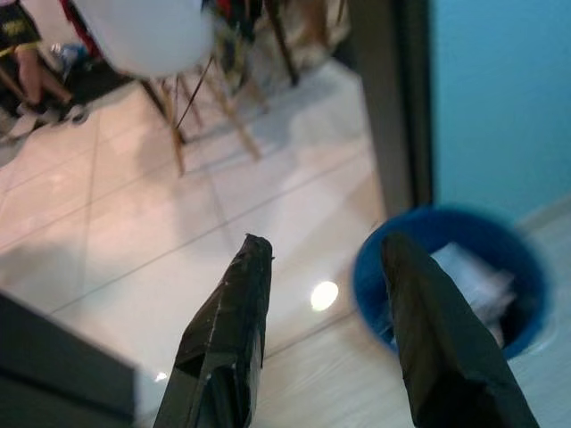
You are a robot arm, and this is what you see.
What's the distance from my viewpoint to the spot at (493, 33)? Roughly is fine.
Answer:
Approximately 480 mm.
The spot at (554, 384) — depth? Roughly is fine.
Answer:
Approximately 649 mm.
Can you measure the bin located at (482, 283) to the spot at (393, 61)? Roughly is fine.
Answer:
Approximately 413 mm.
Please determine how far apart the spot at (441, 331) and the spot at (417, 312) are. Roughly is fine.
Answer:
Approximately 9 mm.
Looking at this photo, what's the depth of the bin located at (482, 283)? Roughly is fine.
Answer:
Approximately 644 mm.
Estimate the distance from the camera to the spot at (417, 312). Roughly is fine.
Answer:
Approximately 76 mm.
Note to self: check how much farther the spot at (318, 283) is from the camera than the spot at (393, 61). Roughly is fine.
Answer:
Approximately 435 mm.
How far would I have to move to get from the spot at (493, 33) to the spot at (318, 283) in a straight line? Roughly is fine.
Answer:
Approximately 663 mm.
